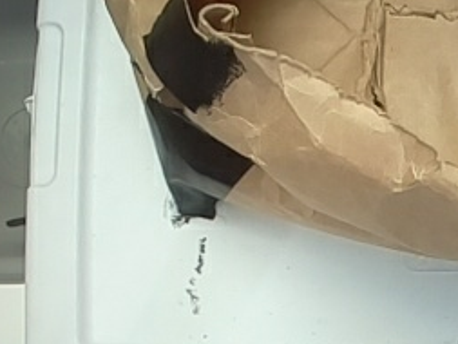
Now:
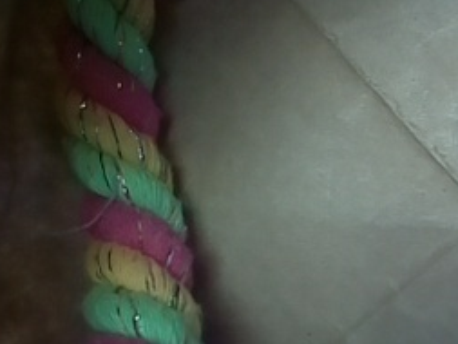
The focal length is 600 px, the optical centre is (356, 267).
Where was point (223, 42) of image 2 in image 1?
out of view
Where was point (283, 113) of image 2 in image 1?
[276, 4]
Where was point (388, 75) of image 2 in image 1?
out of view
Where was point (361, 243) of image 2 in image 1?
[308, 49]
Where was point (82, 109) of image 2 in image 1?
out of view
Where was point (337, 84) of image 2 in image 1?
out of view
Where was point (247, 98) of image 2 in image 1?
out of view
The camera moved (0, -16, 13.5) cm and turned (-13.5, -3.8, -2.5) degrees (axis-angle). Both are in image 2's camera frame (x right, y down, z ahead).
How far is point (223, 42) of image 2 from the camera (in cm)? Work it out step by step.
Match in image 1: out of view, so can't triangulate
Estimated depth ≈ 10.9 cm
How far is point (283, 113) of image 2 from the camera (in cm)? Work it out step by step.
Match in image 1: (276, 4)
Lens distortion: too large to triangulate
Estimated depth ≈ 11.0 cm
